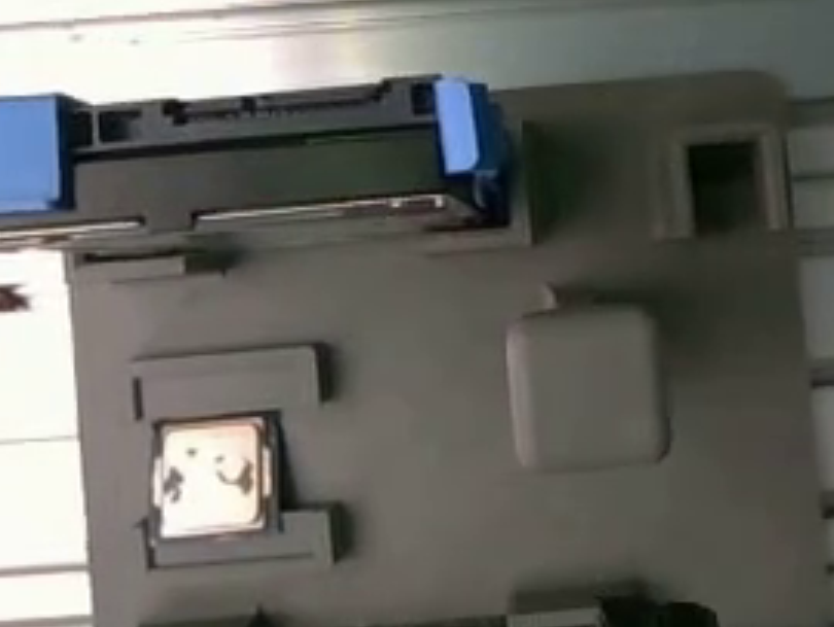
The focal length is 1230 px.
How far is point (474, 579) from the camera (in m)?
0.36
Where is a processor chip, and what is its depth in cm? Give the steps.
Position in the image: (214, 464)
Opposite edges: (155, 478), (270, 478)
Size in the image = 270 - 155 = 115 px
Actual size: about 3.3 cm
Depth = focal length * actual size / size in the image = 1230 * 3.3 / 115 = 35.3 cm
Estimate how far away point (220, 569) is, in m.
0.36
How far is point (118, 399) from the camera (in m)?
0.36
